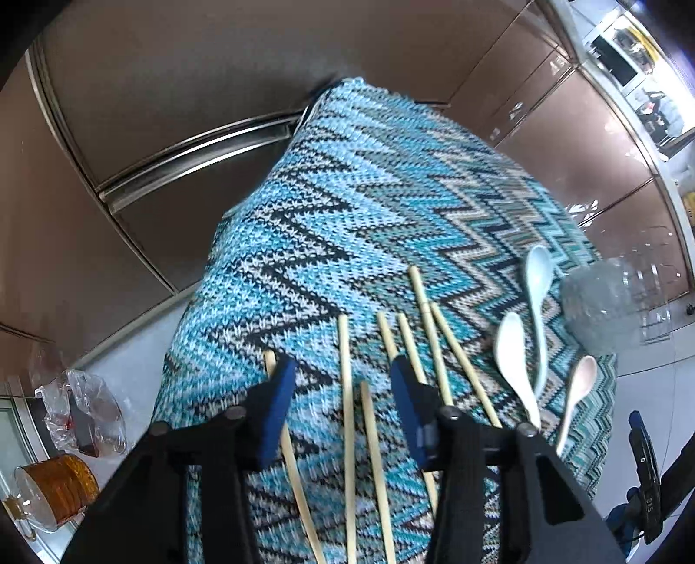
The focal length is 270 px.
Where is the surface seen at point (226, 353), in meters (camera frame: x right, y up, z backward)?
(-0.063, -0.033, -0.131)

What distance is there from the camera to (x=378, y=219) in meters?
0.186

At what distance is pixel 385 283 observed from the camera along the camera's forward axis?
0.566ft

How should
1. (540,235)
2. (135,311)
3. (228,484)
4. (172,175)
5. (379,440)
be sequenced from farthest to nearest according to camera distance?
1. (135,311)
2. (540,235)
3. (172,175)
4. (379,440)
5. (228,484)

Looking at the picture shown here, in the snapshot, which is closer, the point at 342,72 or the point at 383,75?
the point at 342,72

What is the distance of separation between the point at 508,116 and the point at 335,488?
976 mm

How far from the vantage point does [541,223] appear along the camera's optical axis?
26.6 cm

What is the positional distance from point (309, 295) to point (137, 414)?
0.627 m

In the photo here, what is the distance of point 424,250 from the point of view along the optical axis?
0.625ft

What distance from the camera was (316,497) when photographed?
0.119 metres

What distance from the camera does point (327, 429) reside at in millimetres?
135

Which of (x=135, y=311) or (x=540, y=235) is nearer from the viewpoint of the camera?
(x=540, y=235)

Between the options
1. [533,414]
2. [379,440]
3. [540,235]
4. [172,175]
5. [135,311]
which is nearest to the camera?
[379,440]

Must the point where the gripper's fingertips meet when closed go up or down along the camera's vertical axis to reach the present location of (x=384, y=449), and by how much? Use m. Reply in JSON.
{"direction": "down", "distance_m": 0.060}

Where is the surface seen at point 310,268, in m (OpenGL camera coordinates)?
(-0.020, 0.014, -0.160)

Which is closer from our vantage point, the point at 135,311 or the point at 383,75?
the point at 383,75

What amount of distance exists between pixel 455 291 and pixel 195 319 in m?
0.176

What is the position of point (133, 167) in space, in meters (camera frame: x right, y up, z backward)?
(-0.204, 0.120, -0.176)

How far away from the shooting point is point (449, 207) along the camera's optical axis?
21.4 cm

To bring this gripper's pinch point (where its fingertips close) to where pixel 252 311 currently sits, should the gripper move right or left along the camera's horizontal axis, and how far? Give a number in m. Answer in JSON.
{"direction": "left", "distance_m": 0.050}

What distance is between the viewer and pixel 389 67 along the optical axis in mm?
247

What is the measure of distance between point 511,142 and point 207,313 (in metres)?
1.131

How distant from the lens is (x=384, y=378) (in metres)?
0.153

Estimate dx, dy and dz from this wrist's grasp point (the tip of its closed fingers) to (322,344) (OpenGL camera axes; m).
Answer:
(-0.012, 0.005, -0.018)

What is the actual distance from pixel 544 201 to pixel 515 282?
18.5 cm

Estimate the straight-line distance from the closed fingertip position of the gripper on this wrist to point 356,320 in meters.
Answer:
0.035

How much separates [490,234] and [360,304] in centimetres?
15.4
